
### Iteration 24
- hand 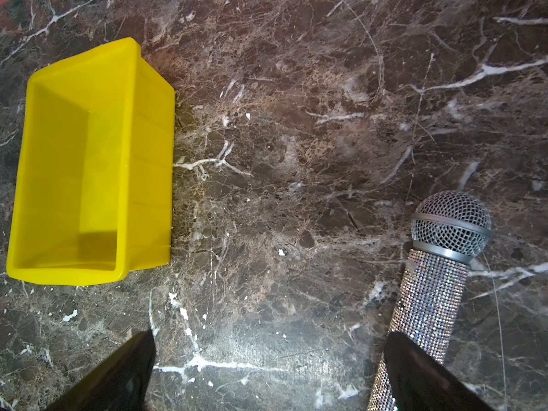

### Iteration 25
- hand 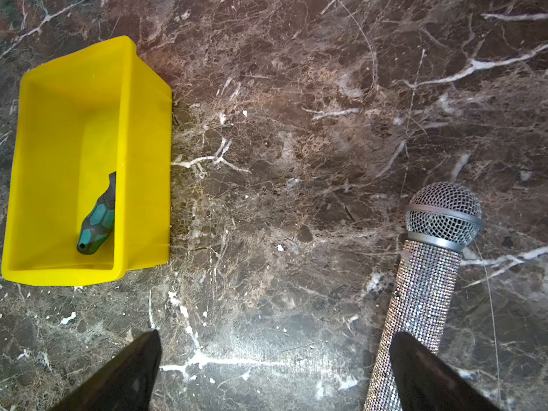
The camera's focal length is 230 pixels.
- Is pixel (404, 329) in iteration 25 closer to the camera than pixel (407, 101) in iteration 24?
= Yes.
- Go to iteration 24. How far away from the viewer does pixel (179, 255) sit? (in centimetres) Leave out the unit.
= 27.8
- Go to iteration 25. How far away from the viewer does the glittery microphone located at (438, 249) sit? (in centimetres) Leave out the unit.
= 16.9
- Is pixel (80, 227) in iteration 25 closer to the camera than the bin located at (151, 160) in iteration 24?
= No.
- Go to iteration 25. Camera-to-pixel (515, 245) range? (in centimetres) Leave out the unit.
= 18.8
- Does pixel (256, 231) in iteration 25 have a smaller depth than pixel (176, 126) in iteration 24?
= Yes.
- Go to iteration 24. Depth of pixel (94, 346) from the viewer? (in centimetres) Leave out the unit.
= 30.0
